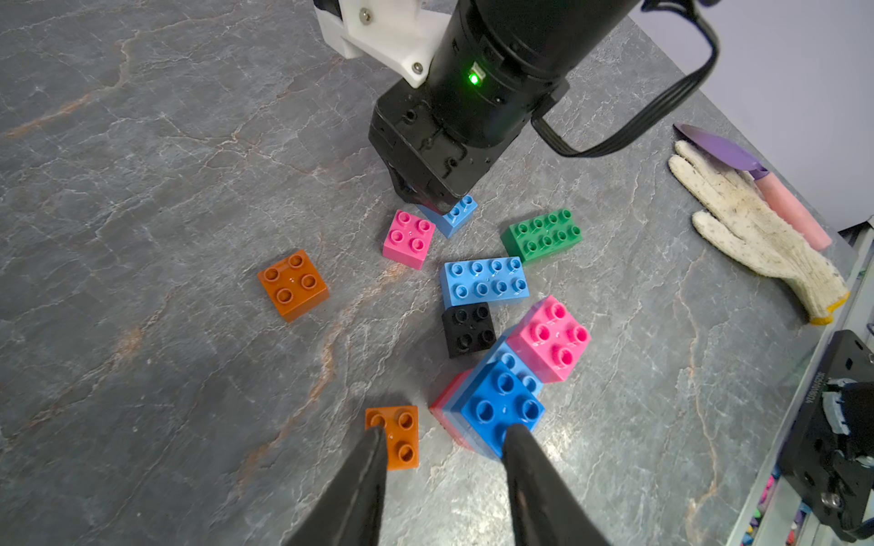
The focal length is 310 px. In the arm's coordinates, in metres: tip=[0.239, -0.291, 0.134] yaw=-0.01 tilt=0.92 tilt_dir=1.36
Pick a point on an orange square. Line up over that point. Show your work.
Orange square: pixel (398, 417)
Going straight down, the gripper lands at: (400, 431)
Error right in the image ≈ -0.002 m
Error up in the image ≈ 0.007 m
Image right, in the arm's axes = (cos(yaw), sin(yaw)) = (cos(-0.01), sin(-0.01)) = (1.000, -0.010)
Image up, in the arm's axes = (-sin(yaw), cos(yaw)) = (0.010, 1.000)
Move = error right × image right + error up × image up = -0.002 × (1.000, -0.010) + 0.007 × (0.010, 1.000) = (-0.002, 0.007) m
New position = tip + move = (0.239, -0.291) + (-0.002, 0.007) = (0.237, -0.284) m
Distance to move = √((-0.002)² + 0.007²) = 0.007 m
Lined up before moving (within 0.02 m)? 0.007 < 0.02, so yes
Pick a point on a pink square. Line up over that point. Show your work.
Pink square: pixel (405, 247)
Going straight down, the gripper lands at: (400, 431)
Error right in the image ≈ -0.002 m
Error up in the image ≈ 0.115 m
Image right, in the arm's axes = (cos(yaw), sin(yaw)) = (cos(-0.01), sin(-0.01)) = (1.000, -0.010)
Image up, in the arm's axes = (-sin(yaw), cos(yaw)) = (0.010, 1.000)
Move = error right × image right + error up × image up = -0.002 × (1.000, -0.010) + 0.115 × (0.010, 1.000) = (-0.001, 0.115) m
New position = tip + move = (0.239, -0.291) + (-0.001, 0.115) = (0.238, -0.176) m
Distance to move = √((-0.001)² + 0.115²) = 0.115 m
Lined up before moving (within 0.02 m)? 0.115 ≥ 0.02, so no
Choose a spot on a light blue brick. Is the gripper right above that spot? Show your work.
Light blue brick: pixel (490, 279)
Going straight down, the gripper lands at: (400, 431)
Error right in the image ≈ 0.063 m
Error up in the image ≈ 0.097 m
Image right, in the arm's axes = (cos(yaw), sin(yaw)) = (cos(-0.01), sin(-0.01)) = (1.000, -0.010)
Image up, in the arm's axes = (-sin(yaw), cos(yaw)) = (0.010, 1.000)
Move = error right × image right + error up × image up = 0.063 × (1.000, -0.010) + 0.097 × (0.010, 1.000) = (0.064, 0.096) m
New position = tip + move = (0.239, -0.291) + (0.064, 0.096) = (0.303, -0.195) m
Distance to move = √(0.064² + 0.096²) = 0.115 m
Lined up (within 0.02 m)? 0.115 ≥ 0.02, so no
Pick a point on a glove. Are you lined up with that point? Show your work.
Glove: pixel (748, 232)
Going straight down, the gripper lands at: (400, 431)
Error right in the image ≈ 0.389 m
Error up in the image ≈ 0.185 m
Image right, in the arm's axes = (cos(yaw), sin(yaw)) = (cos(-0.01), sin(-0.01)) = (1.000, -0.010)
Image up, in the arm's axes = (-sin(yaw), cos(yaw)) = (0.010, 1.000)
Move = error right × image right + error up × image up = 0.389 × (1.000, -0.010) + 0.185 × (0.010, 1.000) = (0.391, 0.181) m
New position = tip + move = (0.239, -0.291) + (0.391, 0.181) = (0.630, -0.110) m
Distance to move = √(0.391² + 0.181²) = 0.431 m
Lined up (within 0.02 m)? 0.431 ≥ 0.02, so no
